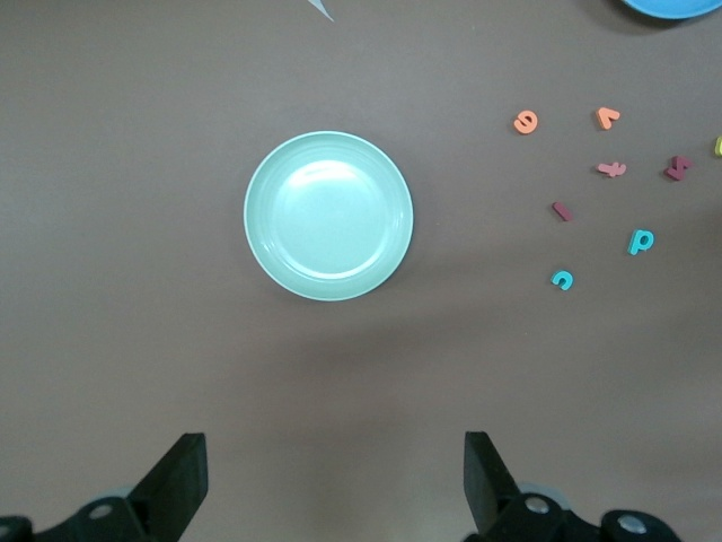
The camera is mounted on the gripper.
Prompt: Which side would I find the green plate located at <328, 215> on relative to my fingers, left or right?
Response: Left

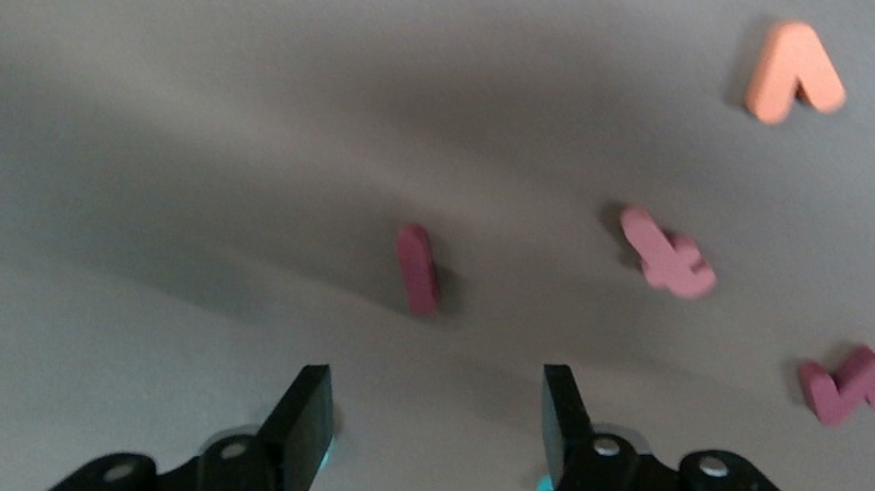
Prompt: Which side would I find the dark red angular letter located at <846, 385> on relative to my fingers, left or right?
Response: Right

